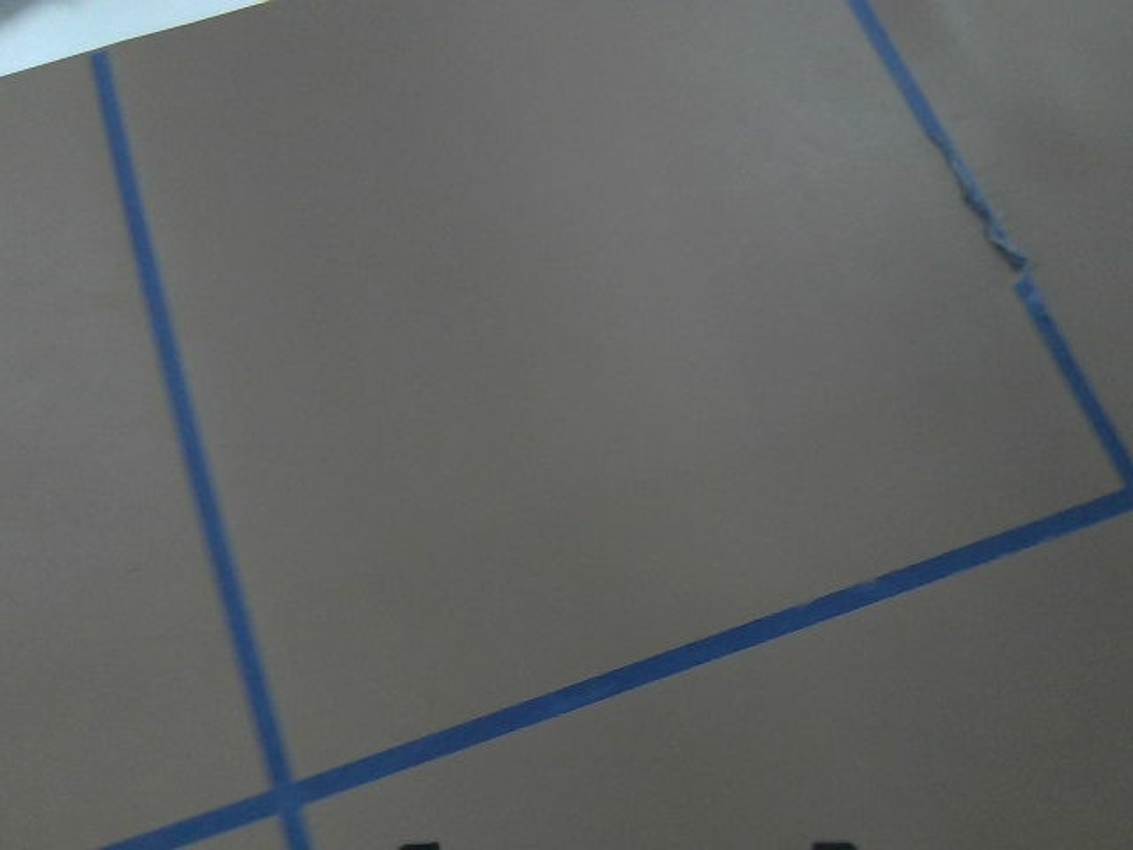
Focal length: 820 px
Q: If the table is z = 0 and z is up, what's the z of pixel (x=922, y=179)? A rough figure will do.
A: 0.00 m.
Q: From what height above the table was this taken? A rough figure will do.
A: 0.37 m.
